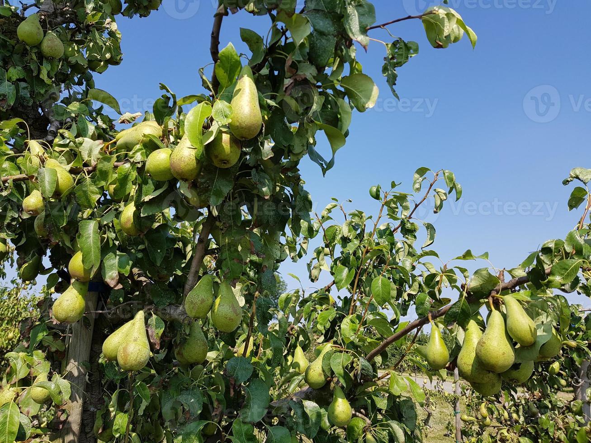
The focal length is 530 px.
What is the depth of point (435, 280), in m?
0.967
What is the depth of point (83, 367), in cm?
123.1
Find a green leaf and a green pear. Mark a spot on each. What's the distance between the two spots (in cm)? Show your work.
Green leaf: pixel (196, 124), depth ≈ 78.6 cm
Green pear: pixel (245, 107), depth ≈ 74.7 cm
Gap in the image plane ≈ 7.7 cm
Depth gap = 78.6 − 74.7 = 3.9 cm
Straight-line distance = √(gap in the image plane² + depth gap²) = √(7.7² + 3.9²) = 8.6 cm
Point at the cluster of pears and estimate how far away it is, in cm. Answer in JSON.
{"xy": [500, 348], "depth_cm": 79.6}
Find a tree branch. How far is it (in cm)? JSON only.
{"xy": [441, 313], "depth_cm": 92.8}
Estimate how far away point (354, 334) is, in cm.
116.4
